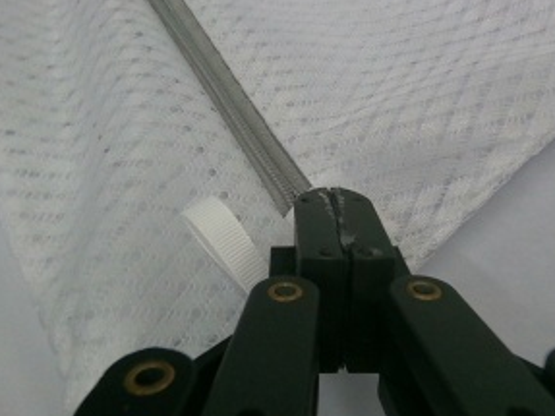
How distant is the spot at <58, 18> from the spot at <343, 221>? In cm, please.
15.8 centimeters

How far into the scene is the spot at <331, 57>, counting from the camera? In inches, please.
5.5 inches

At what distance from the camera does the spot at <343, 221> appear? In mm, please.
81 millimeters

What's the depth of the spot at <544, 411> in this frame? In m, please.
0.045 meters

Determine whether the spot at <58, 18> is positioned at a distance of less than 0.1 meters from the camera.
no

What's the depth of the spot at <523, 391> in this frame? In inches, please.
1.9 inches

